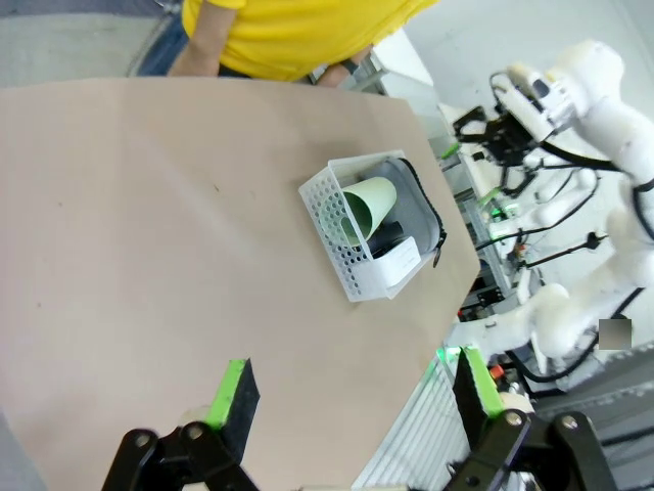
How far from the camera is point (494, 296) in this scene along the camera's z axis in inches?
88.37

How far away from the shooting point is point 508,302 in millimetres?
2131

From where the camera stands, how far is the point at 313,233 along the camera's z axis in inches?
21.55

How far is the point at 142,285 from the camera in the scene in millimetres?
324

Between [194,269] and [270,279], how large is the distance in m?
0.107

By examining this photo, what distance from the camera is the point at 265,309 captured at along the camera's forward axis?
436 mm

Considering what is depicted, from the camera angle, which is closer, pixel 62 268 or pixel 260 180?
pixel 62 268

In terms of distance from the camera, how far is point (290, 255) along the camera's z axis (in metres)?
0.496

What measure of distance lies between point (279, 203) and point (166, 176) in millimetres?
174

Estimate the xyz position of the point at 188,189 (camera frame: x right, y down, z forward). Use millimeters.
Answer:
(-168, -85, 396)

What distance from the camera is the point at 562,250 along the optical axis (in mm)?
2757

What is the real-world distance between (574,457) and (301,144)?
58.9cm

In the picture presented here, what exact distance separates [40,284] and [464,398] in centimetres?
32.3

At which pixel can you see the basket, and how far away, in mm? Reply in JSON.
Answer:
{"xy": [342, 251], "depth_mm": 538}

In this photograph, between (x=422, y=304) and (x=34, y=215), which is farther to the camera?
(x=422, y=304)

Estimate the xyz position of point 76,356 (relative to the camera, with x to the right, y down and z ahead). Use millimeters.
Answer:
(-219, 78, 253)

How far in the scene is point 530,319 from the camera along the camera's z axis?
3.095 feet
